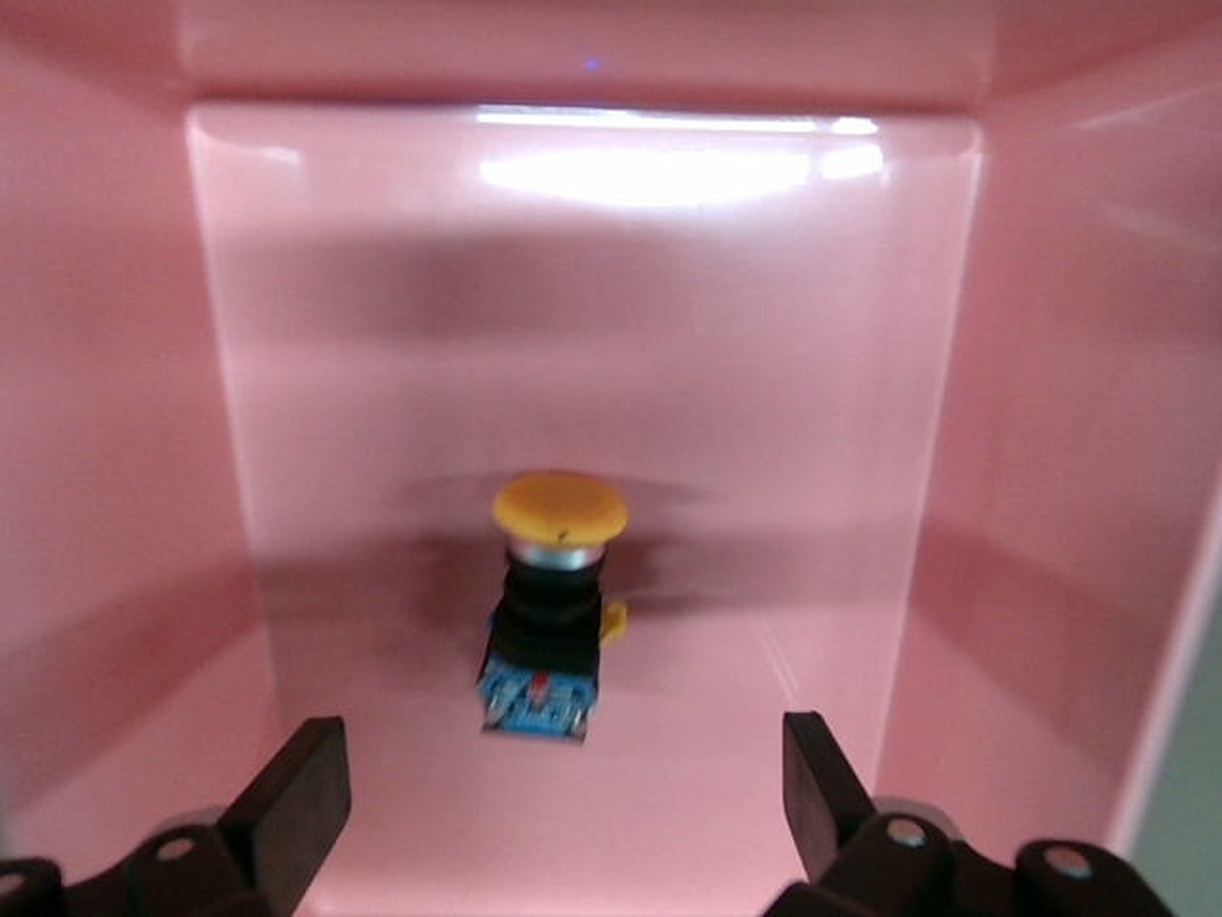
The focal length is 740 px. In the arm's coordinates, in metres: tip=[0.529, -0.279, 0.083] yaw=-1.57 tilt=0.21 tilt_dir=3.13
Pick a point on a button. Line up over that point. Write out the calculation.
Button: at (552, 602)
Where the gripper would land: (576, 613)
Error right in the image ≈ -0.006 m
Error up in the image ≈ 0.004 m
Image right, in the arm's axes = (cos(yaw), sin(yaw)) = (cos(-1.57), sin(-1.57)) = (0.001, -1.000)
Image up, in the arm's axes = (-sin(yaw), cos(yaw)) = (1.000, 0.001)
Move = error right × image right + error up × image up = -0.006 × (0.001, -1.000) + 0.004 × (1.000, 0.001) = (0.004, 0.006) m
New position = tip + move = (0.529, -0.279) + (0.004, 0.006) = (0.533, -0.273) m
Length of the move = √(0.004² + 0.006²) = 0.007 m
Lined up to begin with (within 0.02 m)? 0.007 < 0.02, so yes
